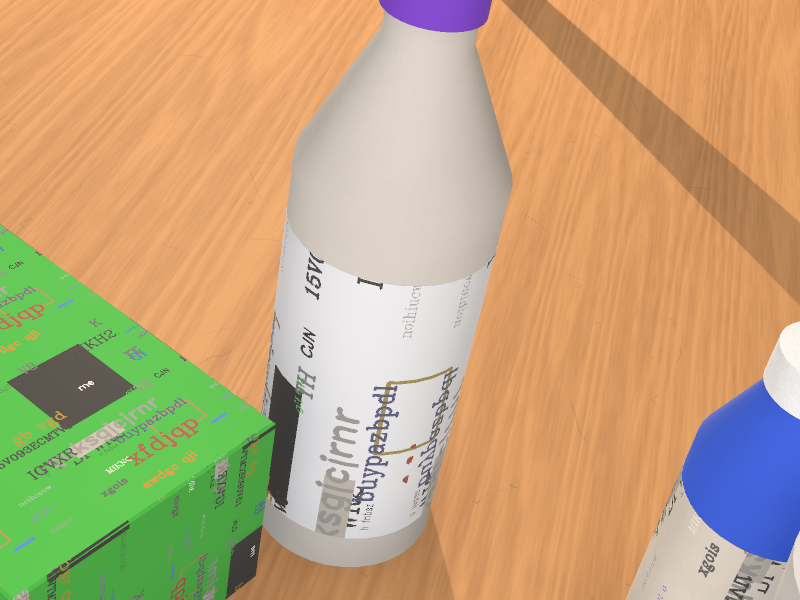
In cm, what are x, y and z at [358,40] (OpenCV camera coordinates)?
(-2.5, -15.6, 73.9)

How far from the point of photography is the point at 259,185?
0.60m

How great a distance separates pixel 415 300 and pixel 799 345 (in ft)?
0.35

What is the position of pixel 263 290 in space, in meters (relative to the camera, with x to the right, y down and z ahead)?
(-0.059, -0.004, 0.537)

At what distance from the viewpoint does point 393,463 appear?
39.6 cm

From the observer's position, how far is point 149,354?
385mm

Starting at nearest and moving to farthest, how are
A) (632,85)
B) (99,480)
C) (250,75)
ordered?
1. (99,480)
2. (250,75)
3. (632,85)

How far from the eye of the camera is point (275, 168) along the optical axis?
615mm

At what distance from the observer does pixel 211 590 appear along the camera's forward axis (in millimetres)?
393

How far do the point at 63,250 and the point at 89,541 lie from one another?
0.24m

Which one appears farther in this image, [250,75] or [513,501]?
[250,75]

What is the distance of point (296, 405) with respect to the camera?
0.39 meters

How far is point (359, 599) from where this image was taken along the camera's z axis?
0.41 m

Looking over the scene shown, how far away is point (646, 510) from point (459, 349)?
0.13 metres

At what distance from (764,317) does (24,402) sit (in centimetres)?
35.8

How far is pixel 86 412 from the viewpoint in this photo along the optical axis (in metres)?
0.36

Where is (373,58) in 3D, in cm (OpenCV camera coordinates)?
(-0.7, -6.5, 33.4)

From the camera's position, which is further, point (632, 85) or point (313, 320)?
point (632, 85)

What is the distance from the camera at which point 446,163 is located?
0.34m

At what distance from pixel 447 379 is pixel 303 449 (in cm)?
5.3

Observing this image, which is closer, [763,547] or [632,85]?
[763,547]

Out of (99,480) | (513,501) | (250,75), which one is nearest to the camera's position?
(99,480)

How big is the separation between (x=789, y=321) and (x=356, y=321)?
0.30m
